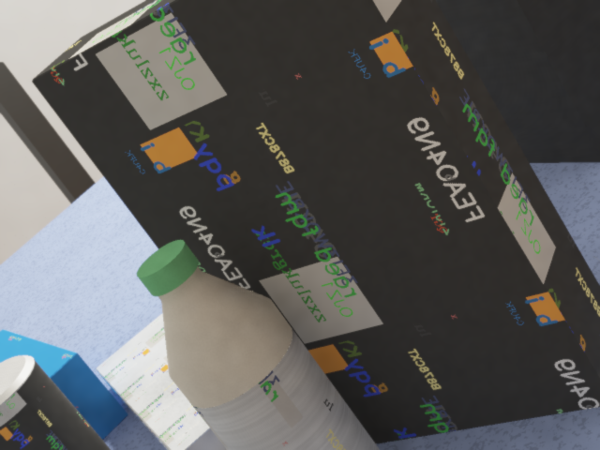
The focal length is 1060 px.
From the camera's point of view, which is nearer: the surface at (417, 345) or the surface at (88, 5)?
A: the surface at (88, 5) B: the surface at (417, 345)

B: the surface at (417, 345)

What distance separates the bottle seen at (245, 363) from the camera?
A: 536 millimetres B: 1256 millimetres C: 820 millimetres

A: 536 millimetres

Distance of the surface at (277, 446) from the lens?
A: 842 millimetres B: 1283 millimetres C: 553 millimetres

C: 553 millimetres

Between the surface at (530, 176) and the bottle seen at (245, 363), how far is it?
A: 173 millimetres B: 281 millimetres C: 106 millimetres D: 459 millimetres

A: 173 millimetres

